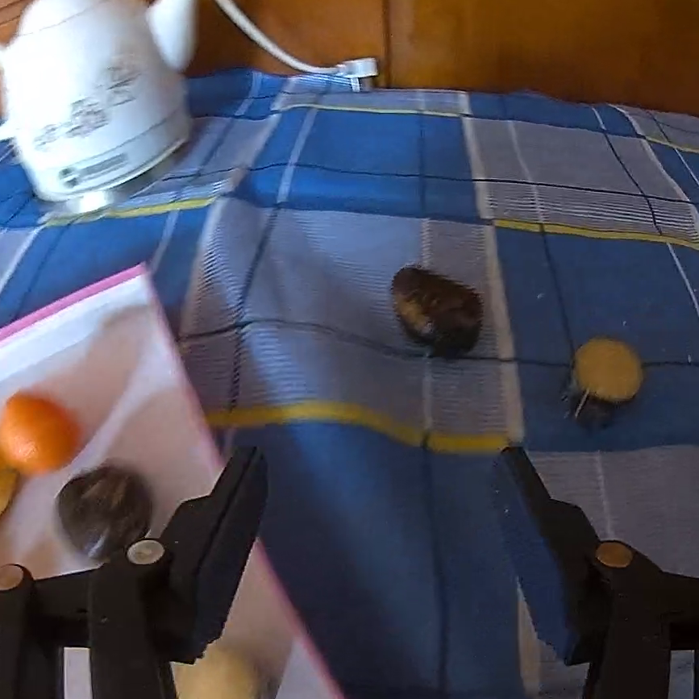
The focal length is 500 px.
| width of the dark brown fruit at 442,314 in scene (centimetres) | 4 |
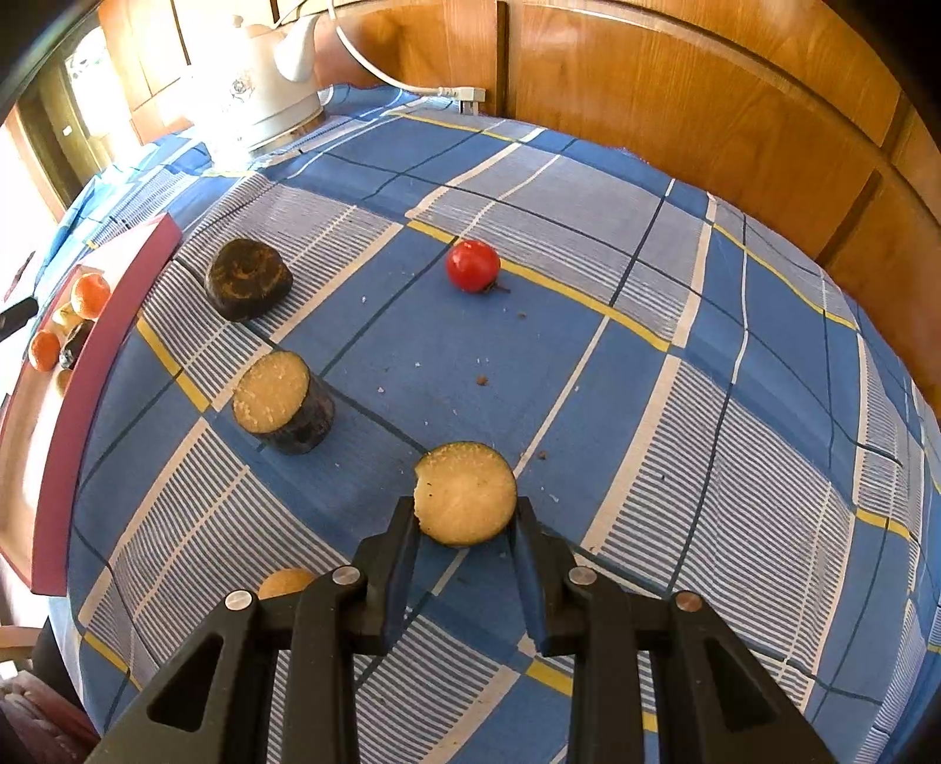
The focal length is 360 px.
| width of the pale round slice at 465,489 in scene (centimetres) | 3 |
